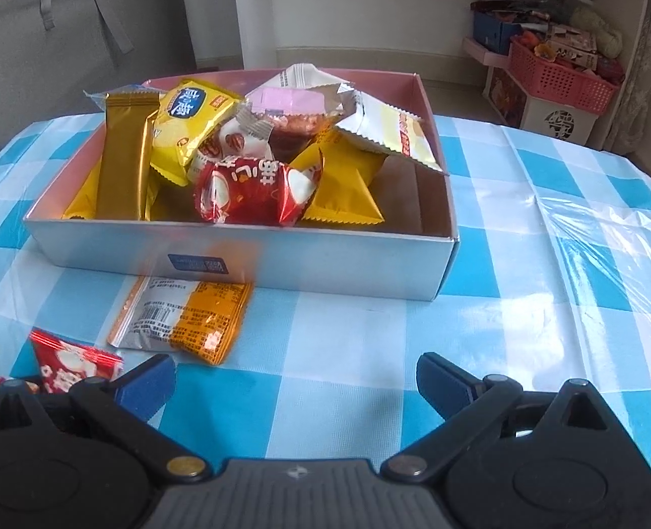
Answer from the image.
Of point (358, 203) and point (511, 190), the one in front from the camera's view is point (358, 203).
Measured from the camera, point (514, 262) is 21.0 cm away.
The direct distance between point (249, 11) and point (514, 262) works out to 78.1 cm.
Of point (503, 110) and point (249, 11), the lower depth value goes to point (249, 11).
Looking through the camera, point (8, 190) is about 26.4 cm away.
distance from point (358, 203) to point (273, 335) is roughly 7.7 cm
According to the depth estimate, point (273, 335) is 17.8 cm from the camera.
